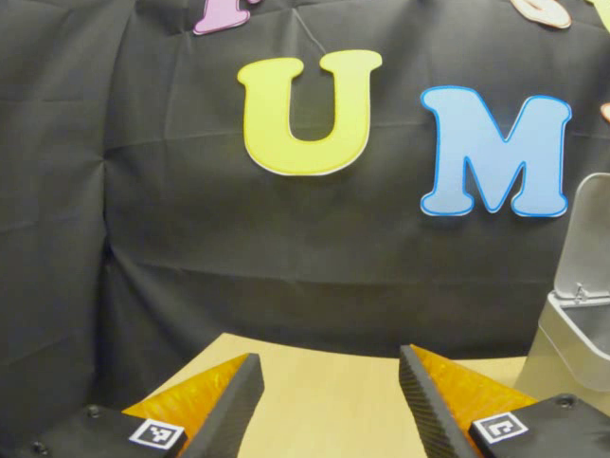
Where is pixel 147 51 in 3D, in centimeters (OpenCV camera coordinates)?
(-56.4, -68.9, 78.4)

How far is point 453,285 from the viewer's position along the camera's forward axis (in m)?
0.68

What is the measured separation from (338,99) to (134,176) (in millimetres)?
694

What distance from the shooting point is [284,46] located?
706 mm

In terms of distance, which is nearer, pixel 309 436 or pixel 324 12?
pixel 309 436

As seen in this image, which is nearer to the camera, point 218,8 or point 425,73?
point 425,73

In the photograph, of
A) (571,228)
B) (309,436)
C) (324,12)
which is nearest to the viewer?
(571,228)

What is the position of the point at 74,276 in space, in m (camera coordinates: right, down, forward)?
(-0.734, 0.175, 0.751)

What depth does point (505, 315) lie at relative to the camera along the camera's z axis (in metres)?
0.65

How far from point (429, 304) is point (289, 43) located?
2.907ft

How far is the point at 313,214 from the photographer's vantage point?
2.464 ft

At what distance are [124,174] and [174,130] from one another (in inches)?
10.21

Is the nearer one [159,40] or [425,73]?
[425,73]

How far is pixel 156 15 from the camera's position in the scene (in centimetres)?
74.7

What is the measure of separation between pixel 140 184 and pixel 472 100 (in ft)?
3.27

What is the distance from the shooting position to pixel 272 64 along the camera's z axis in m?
0.71

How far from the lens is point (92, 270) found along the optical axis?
82.0 cm

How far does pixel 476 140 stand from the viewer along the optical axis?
61.7 cm

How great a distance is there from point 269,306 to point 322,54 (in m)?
0.80

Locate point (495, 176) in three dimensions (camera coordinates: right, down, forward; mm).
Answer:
(457, -140, 617)

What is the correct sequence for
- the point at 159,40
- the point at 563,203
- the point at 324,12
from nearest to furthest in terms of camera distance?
the point at 563,203
the point at 324,12
the point at 159,40

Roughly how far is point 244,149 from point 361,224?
37.4cm

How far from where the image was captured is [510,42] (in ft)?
1.75
